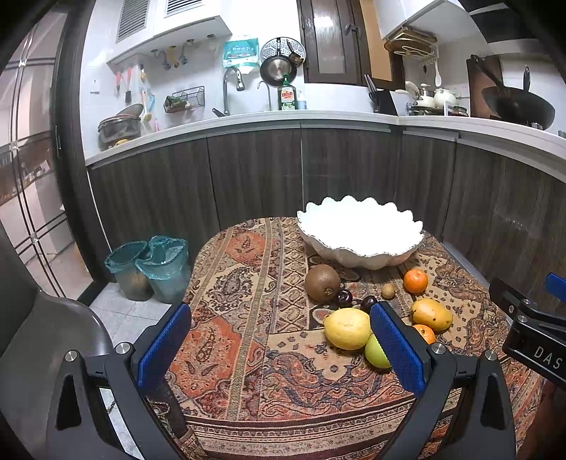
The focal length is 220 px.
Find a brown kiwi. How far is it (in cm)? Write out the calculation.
Pixel: (323, 280)
Endpoints: (309, 297), (334, 270)
Apparent size = √((334 − 309)² + (297 − 270)²) = 37 px
Physical size ≈ 5.7 cm
Depth = focal length × physical size ÷ apparent size = 220 × 5.7 ÷ 37 = 33.9 cm
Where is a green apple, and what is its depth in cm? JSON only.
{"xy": [376, 356], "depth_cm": 20.5}
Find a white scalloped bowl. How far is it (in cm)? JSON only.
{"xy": [366, 234], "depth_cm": 50.8}
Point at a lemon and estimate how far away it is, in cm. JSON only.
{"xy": [346, 326], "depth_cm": 23.2}
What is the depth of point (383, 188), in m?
0.897
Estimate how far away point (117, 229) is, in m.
1.052
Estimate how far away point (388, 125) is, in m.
0.759
